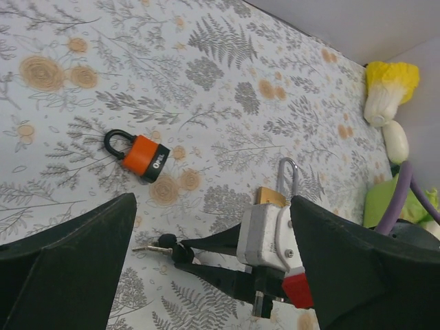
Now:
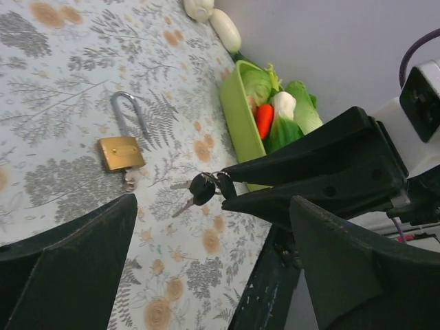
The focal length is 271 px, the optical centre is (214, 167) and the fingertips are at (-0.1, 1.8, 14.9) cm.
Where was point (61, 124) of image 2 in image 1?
[242, 164]
